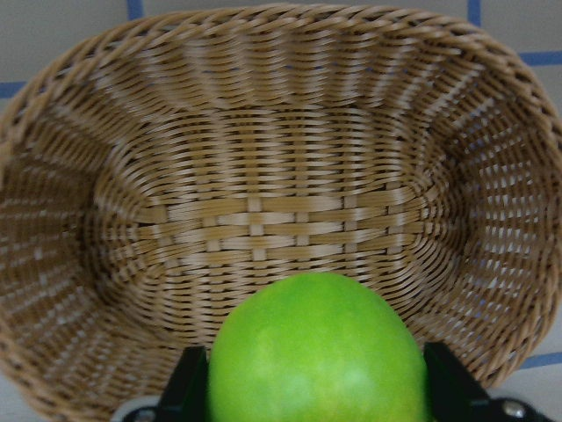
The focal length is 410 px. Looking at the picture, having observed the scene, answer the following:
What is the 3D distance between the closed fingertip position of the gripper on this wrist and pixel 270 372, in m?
0.028

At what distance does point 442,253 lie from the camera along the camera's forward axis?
305mm

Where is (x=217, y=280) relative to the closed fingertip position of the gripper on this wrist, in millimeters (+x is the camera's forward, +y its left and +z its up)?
(122, 57, 9)

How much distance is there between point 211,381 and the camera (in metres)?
0.145

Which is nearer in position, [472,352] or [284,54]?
[284,54]

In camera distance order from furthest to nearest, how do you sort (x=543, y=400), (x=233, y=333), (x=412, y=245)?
(x=543, y=400)
(x=412, y=245)
(x=233, y=333)

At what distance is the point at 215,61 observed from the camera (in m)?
0.234

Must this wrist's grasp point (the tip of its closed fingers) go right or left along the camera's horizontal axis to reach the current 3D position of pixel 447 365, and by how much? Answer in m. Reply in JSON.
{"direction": "right", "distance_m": 0.040}

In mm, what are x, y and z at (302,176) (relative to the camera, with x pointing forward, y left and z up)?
(282, -14, 24)

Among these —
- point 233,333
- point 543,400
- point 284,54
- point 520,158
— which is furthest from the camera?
point 543,400

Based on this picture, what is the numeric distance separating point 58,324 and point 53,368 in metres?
0.027

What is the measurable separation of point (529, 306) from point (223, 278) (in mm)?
201

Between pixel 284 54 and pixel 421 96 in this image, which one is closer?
pixel 284 54

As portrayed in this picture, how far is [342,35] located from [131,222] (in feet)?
0.579

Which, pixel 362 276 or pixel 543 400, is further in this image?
pixel 543 400

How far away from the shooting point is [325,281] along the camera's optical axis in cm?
15.6

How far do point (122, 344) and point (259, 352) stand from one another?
6.37 inches

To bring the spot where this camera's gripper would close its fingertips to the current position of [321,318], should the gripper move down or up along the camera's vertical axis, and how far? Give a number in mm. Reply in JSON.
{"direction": "up", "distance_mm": 20}

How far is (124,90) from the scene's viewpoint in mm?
233

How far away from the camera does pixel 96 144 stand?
25.3 cm

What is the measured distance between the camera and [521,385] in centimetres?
33.6

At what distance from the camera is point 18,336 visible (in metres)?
0.213

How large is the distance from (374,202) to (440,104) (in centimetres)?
8.0

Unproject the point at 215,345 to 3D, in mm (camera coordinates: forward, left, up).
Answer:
(157, 26, -51)

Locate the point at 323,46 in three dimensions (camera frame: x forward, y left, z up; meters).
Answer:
(0.235, -0.023, 0.095)

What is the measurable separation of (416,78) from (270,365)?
20.6cm

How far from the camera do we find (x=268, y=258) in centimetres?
28.6
